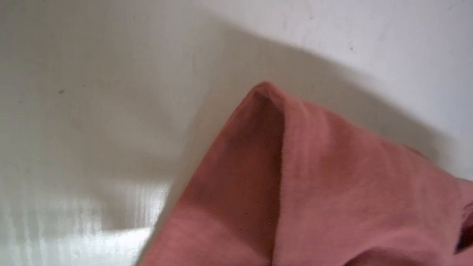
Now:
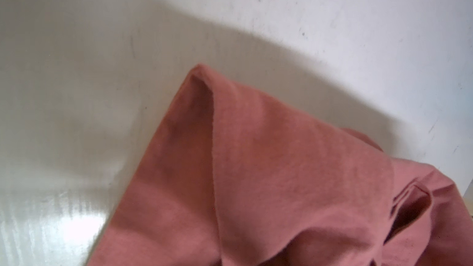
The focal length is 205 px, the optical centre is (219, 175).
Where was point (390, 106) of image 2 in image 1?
[437, 120]
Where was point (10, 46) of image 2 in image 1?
[95, 65]
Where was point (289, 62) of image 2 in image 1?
[336, 76]
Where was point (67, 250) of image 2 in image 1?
[120, 253]
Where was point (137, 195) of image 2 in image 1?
[188, 203]
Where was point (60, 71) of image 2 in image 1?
[132, 86]
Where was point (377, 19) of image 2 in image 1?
[426, 32]
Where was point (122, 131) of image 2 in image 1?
[178, 142]
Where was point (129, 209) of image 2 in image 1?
[180, 216]
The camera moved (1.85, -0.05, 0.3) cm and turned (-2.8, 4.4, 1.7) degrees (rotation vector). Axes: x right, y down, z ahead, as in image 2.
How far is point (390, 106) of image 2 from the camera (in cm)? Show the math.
Same point in image 1: (437, 120)
Lens distortion: small
Corrected for the turn = (437, 120) rotated by (2.8, -4.4, -1.7) degrees = (407, 108)
Disparity in x = 407 - 390 = 17 px
Pixels from centre = 407 - 219 = 188 px
Depth = (focal length * move right - pixels from centre * move ahead) / disparity = (205 * 1.85 - 188 * 0.3) / 17 = (379.25 - 56.4) / 17 = 322.85 / 17 = 19.0 cm
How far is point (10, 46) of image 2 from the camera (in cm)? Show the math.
Same point in image 1: (95, 65)
Lens distortion: small, but non-square pixels can throw off triangulation
Depth by eye: about 7.7 cm
